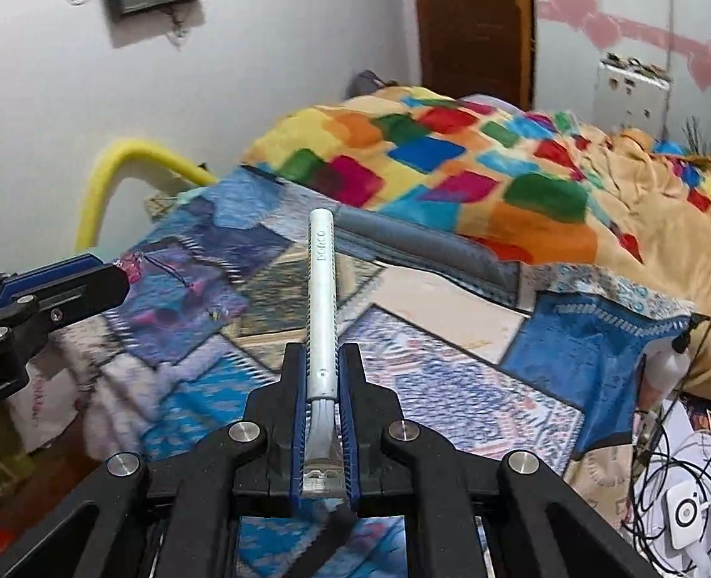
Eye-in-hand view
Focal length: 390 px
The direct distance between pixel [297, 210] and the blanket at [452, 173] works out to 336 mm.
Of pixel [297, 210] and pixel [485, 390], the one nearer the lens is pixel [485, 390].
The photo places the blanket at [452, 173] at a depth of 753 mm.
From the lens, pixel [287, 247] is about 664 mm away.
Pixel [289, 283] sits 593 mm from the camera.
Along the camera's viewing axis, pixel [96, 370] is 442 mm out.
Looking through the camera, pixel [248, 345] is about 503 mm away.
